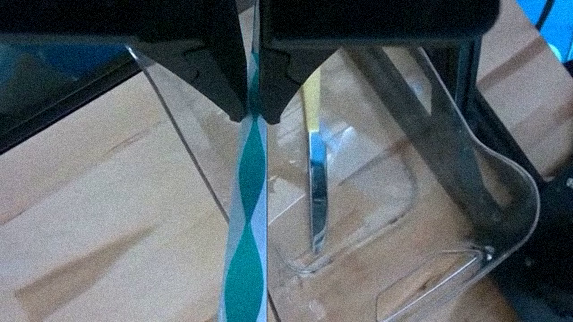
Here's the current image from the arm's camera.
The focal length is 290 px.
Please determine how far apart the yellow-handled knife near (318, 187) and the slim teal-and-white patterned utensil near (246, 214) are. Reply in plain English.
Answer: The estimated distance from the slim teal-and-white patterned utensil near (246, 214) to the yellow-handled knife near (318, 187) is 18.2 cm.
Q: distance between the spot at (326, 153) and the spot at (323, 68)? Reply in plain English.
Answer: The distance from the spot at (326, 153) to the spot at (323, 68) is 8.1 cm.
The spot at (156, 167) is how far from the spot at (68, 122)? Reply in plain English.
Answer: The straight-line distance between the spot at (68, 122) and the spot at (156, 167) is 8.6 cm.
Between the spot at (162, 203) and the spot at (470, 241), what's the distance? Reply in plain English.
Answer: Straight-line distance, the spot at (162, 203) to the spot at (470, 241): 28.7 cm.
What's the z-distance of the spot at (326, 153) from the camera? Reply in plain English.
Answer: As far as I can tell, the spot at (326, 153) is 26.7 cm from the camera.
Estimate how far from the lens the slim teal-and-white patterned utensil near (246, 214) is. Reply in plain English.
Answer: Along the camera's viewing axis, the slim teal-and-white patterned utensil near (246, 214) is 8.4 cm out.
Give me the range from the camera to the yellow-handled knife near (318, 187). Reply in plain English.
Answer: The yellow-handled knife near (318, 187) lies at roughly 26.1 cm from the camera.
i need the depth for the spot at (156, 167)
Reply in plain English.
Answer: From the lens, the spot at (156, 167) is about 25.3 cm away.
